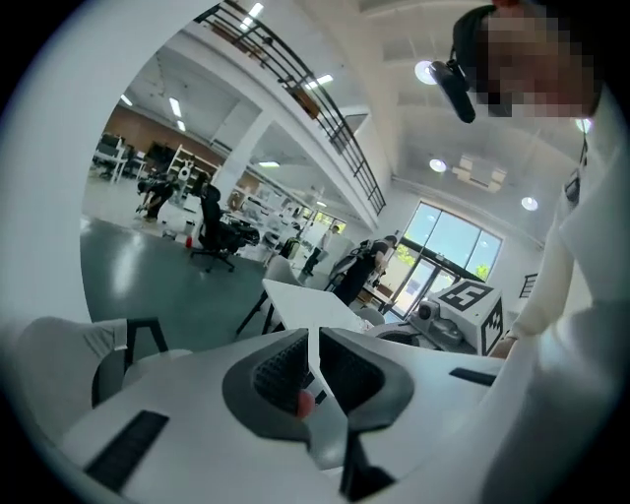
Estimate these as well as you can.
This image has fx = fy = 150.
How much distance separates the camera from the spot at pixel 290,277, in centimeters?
145 centimeters
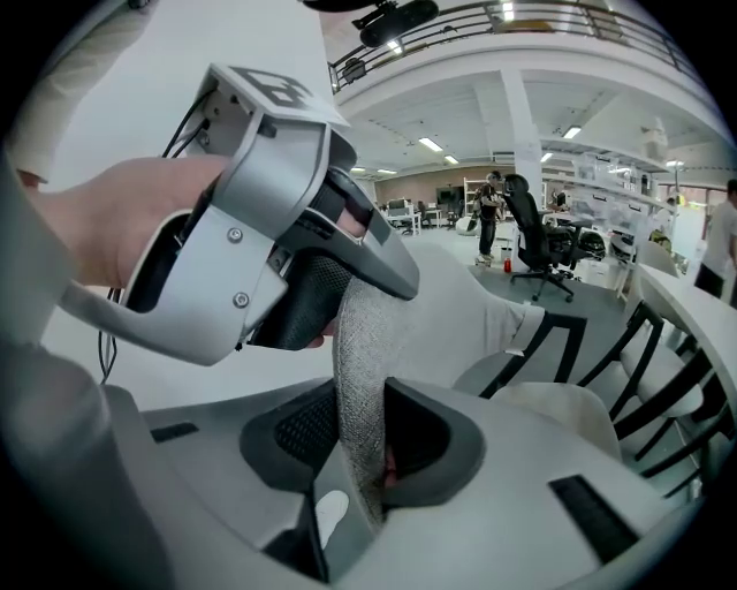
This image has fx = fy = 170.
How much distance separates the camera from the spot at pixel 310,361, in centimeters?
67 centimeters
